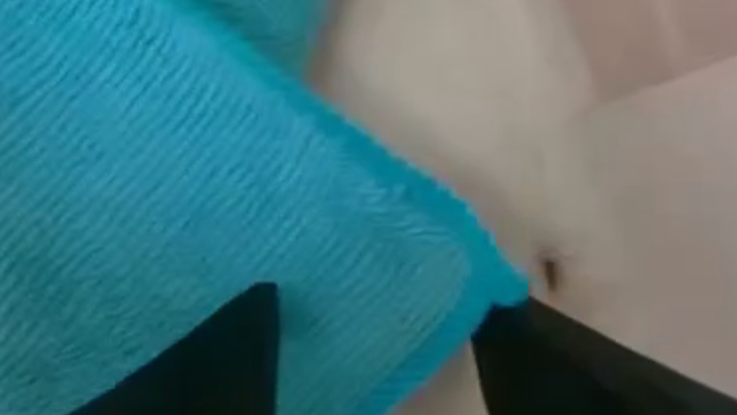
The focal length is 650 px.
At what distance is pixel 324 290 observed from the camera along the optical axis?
0.366 feet

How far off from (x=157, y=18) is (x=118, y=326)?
56mm

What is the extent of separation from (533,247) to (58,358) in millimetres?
88

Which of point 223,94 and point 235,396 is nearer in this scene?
point 235,396

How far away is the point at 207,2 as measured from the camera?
11.6cm

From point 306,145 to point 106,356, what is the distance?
53mm

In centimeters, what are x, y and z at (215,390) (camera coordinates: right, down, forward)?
(-1.6, 1.9, 6.7)

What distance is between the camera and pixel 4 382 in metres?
0.112

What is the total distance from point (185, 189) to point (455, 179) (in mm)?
50

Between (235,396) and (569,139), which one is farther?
(569,139)

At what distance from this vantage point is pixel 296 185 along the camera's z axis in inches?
4.40

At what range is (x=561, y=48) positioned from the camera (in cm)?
12.1

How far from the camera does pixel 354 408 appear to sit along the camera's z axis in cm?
11.1

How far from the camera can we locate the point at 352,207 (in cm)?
11.1

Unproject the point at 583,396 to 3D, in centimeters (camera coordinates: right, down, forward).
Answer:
(2.3, 2.0, 7.2)

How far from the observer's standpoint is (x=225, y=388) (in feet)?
0.225

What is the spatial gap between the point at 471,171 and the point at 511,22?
0.029 metres

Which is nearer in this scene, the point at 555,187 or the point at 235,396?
the point at 235,396

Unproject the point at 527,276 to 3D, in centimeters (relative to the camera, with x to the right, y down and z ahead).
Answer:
(2.8, 1.2, 11.8)

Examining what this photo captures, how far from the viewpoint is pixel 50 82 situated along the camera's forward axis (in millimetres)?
114
